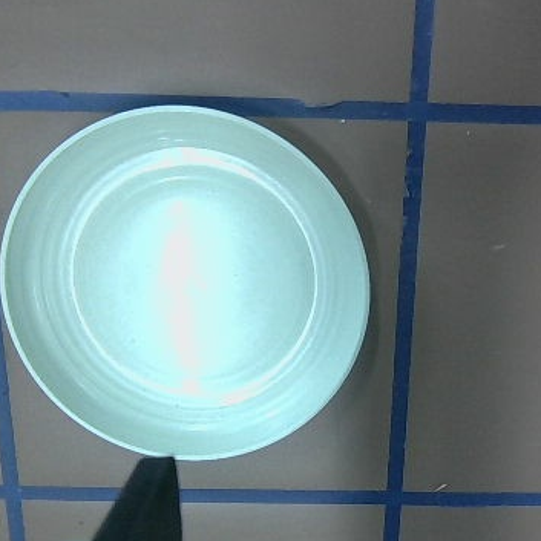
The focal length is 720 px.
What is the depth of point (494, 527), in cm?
46.2
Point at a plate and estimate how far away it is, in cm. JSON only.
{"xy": [184, 282], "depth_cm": 40.6}
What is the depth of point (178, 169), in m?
0.387
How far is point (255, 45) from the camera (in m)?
0.377
